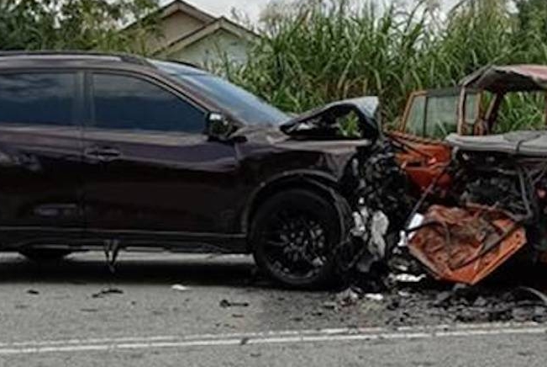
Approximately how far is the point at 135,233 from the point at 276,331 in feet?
6.44

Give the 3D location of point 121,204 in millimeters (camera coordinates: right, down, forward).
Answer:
(-1192, 168, 8157)

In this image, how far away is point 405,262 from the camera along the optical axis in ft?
25.3

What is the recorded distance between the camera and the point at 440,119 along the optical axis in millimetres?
10766

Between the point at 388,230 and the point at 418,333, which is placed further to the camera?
the point at 388,230

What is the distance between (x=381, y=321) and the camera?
6.83m

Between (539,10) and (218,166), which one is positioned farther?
(539,10)

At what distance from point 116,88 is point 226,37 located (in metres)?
9.52

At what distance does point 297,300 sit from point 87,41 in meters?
14.3

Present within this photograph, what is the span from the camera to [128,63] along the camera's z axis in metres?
8.42

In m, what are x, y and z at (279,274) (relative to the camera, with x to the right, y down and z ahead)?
(0.05, 0.69, 7.90)

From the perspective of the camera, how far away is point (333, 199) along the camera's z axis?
305 inches

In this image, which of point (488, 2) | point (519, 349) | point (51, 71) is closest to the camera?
point (519, 349)

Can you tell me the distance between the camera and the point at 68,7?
36.6m

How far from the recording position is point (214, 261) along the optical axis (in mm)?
9666

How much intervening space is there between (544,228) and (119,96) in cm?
348

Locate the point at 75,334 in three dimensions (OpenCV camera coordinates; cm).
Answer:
(-125, 95, 659)

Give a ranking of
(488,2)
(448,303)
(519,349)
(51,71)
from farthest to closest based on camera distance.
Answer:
(488,2)
(51,71)
(448,303)
(519,349)

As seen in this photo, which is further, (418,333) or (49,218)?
(49,218)

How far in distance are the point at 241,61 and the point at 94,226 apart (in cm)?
883

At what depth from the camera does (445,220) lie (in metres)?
7.61

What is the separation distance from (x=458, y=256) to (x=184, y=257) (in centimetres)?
330

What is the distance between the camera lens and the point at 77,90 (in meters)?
8.42
